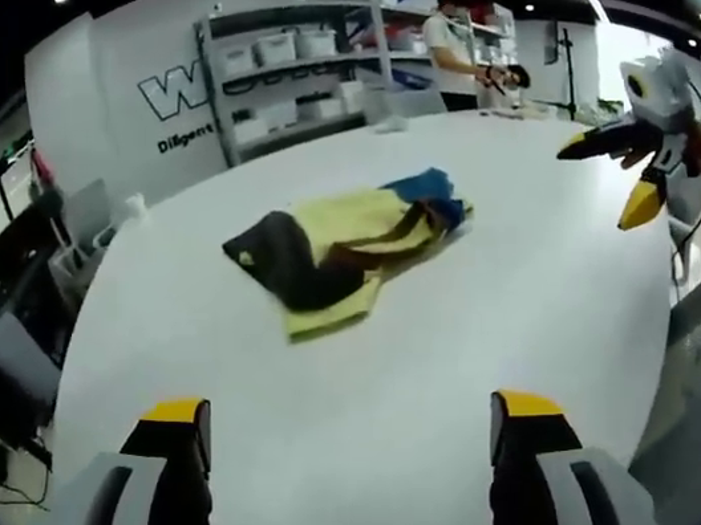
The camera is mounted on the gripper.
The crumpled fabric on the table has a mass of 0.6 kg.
**The surface at x=205, y=276 further away than the surface at x=264, y=58?**
No

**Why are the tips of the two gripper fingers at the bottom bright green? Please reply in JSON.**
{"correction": "The tips are not green; they are yellow and black."}

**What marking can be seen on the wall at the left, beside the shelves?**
Dark lettering, including a large W

**Which is further off, the white table at x=456, y=377 or the garment at x=341, y=252?**
The garment is further.

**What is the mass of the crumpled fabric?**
0.6 kg

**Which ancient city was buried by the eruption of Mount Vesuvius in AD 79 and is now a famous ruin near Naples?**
Pompeii

**Estimate depth: the surface at x=393, y=337. Measure in inches.**
Roughly 9.1 inches.

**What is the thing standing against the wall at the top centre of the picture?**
It is a metal shelving unit holding bins and boxes.

**Tell me the distance from the viewpoint to the surface at x=344, y=74. Measure in inches.**
103.7 inches or so.

